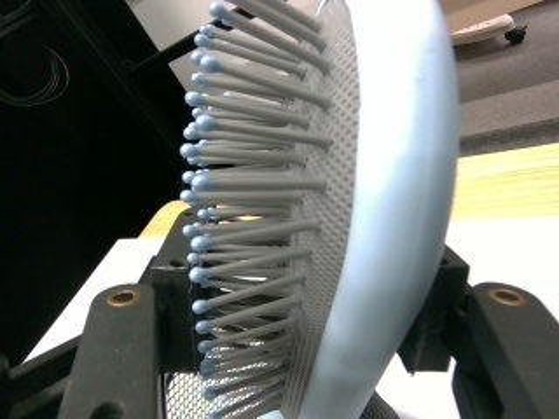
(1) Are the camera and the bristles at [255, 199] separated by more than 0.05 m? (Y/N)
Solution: Y
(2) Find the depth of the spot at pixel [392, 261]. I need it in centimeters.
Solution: Roughly 6.1 cm from the viewpoint.
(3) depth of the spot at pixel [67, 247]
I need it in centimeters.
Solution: It's roughly 124.7 cm from the lens.
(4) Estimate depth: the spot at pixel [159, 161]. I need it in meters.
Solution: The camera is 1.495 m from the spot at pixel [159, 161].
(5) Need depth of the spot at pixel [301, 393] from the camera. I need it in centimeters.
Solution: About 8.1 cm from the camera.
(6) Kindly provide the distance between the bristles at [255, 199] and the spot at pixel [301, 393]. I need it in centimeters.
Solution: About 4.2 cm apart.
